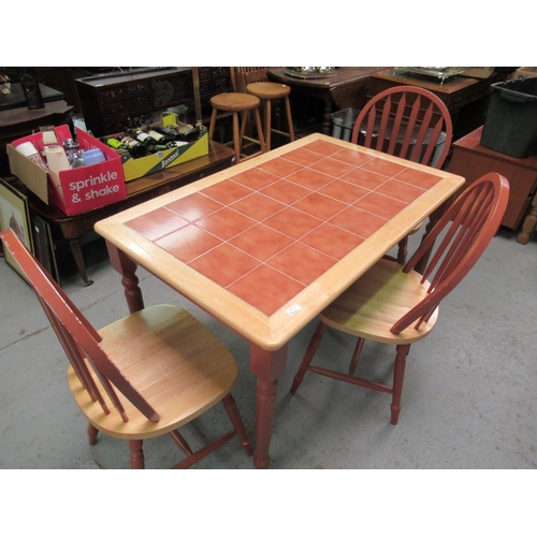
- straight-line distance the cardboard box located at 72,180 to the red painted chair located at 411,291 (feet): 4.2
- the red painted chair located at 411,291 camera distance (feet): 5.8
- camera range to the cardboard box located at 72,180 (feet): 6.8
- larger camera distance the spot at 426,422 or the terracotta tile table top located at 279,231: spot at 426,422
- point-to-point distance the chair spindle back located at 458,242–the terracotta tile table top located at 279,231 (feet): 1.7
